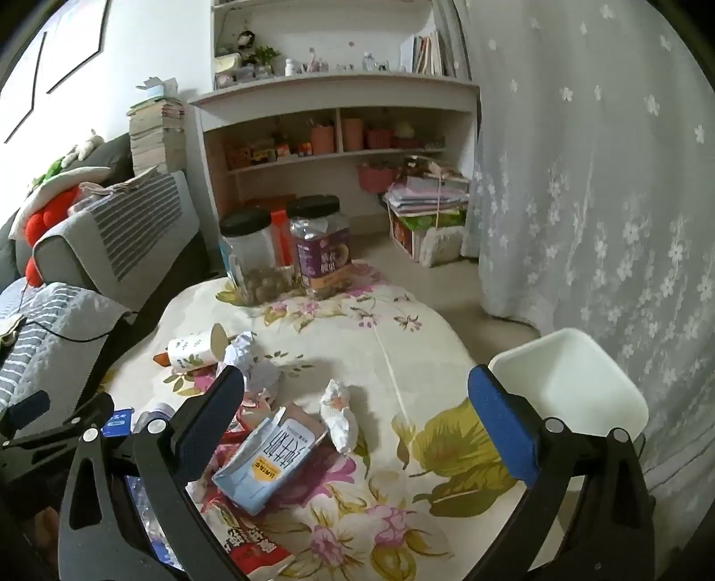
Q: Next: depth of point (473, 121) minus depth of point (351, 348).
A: Around 46.0 centimeters, I think.
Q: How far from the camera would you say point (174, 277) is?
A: 82.5 centimeters or so.
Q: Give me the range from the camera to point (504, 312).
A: 73.4 centimeters, roughly.
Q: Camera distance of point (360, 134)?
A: Depth: 103.4 centimeters.
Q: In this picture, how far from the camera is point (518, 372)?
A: Somewhere near 36.1 centimeters.
